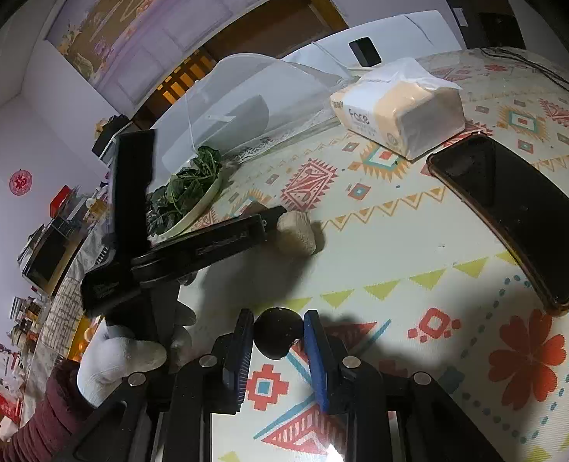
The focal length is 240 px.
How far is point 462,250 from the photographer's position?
11.9 centimetres

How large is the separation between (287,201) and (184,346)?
0.181m

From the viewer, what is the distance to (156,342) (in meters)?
0.130

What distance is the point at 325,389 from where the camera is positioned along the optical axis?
6.6cm

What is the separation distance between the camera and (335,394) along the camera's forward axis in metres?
0.064

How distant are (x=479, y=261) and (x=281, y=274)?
151 mm

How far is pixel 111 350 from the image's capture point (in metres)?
0.102

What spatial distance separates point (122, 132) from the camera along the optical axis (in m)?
1.273

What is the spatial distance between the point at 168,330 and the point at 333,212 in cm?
16.4

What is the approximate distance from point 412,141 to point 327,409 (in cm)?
20.5

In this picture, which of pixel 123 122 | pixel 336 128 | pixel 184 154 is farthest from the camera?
pixel 123 122

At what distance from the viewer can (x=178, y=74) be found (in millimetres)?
1258

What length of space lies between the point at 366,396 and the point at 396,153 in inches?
8.72

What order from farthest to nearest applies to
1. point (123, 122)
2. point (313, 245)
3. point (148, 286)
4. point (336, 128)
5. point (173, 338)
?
point (123, 122)
point (336, 128)
point (313, 245)
point (173, 338)
point (148, 286)

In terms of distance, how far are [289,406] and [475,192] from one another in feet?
0.612

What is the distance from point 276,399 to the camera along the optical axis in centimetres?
12.2

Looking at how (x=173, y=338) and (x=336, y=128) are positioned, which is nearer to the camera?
(x=173, y=338)

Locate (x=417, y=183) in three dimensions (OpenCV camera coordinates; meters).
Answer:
(0.111, -0.042, 0.174)

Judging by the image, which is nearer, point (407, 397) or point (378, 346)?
point (407, 397)

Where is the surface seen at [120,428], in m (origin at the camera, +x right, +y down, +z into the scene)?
(-0.045, 0.053, 0.036)

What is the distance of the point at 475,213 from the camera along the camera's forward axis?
0.414 feet

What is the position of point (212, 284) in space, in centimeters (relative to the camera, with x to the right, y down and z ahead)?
(-7.6, 5.6, 23.9)

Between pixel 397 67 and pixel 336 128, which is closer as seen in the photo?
pixel 397 67
